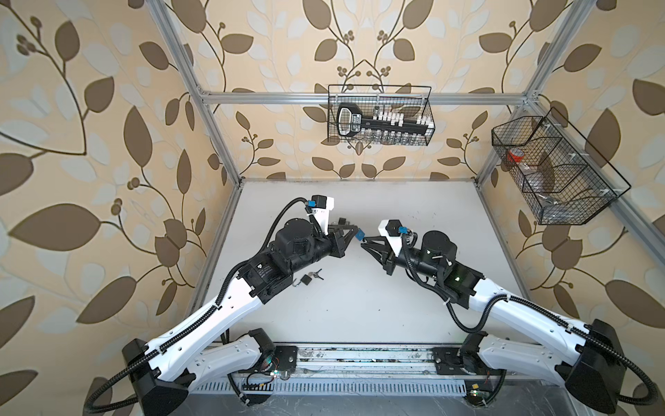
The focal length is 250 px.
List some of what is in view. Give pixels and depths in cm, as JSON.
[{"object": "black socket set holder", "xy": [351, 120], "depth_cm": 85.8}, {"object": "red capped item", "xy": [515, 154], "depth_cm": 89.5}, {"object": "back wire basket", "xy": [357, 115], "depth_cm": 84.0}, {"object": "side wire basket", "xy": [560, 188], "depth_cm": 75.9}, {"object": "clear plastic bag", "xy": [553, 210], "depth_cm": 64.8}]
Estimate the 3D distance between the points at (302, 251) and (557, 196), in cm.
77.9
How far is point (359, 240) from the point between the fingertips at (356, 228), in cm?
3.2
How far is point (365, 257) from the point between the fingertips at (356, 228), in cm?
8.4
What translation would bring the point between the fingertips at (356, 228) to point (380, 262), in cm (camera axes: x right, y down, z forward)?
6.2, 8.7, 0.1
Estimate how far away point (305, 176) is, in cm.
126.0
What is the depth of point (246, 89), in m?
0.936
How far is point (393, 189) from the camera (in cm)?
121.8
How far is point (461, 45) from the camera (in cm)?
81.5
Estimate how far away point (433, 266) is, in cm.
57.0
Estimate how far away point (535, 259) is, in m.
0.910
